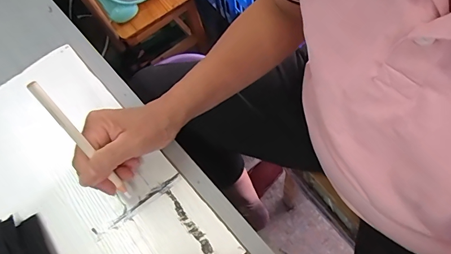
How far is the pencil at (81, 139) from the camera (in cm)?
34.4
